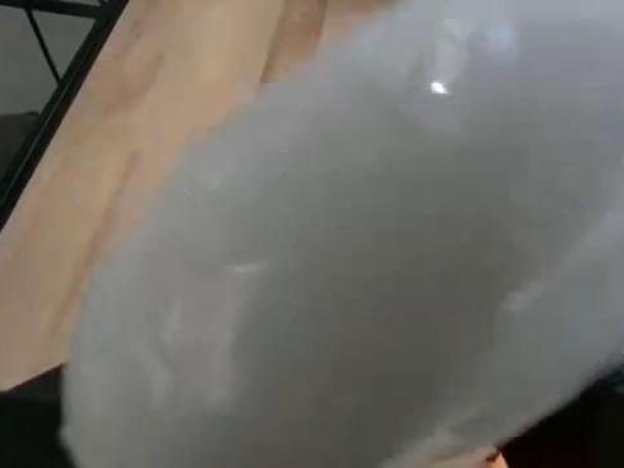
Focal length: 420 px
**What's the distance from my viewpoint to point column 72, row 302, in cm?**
28.2 cm

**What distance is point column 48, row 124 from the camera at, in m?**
0.346 m

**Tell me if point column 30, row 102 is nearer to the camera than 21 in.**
Yes

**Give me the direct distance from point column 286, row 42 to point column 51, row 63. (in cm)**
21.5 cm

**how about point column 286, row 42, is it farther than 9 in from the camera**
Yes

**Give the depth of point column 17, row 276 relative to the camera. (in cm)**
28.8 cm

